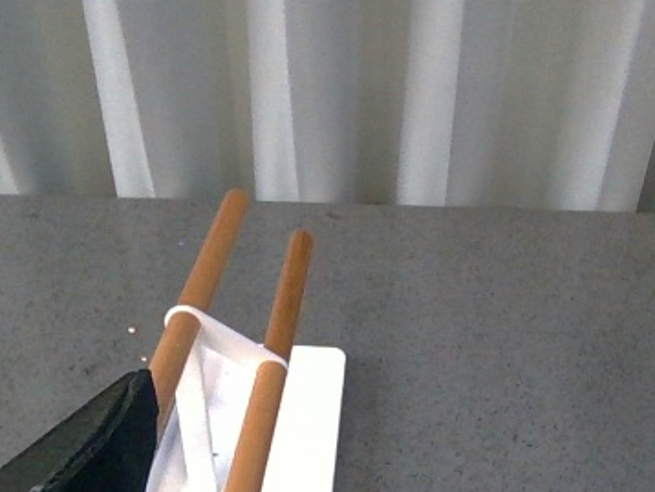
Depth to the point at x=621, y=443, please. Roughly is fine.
45 centimetres

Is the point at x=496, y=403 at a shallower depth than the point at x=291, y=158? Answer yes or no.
yes

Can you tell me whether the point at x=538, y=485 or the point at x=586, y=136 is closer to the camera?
the point at x=538, y=485

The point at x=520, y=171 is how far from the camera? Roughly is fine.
72 centimetres

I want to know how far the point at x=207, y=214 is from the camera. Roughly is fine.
70 centimetres

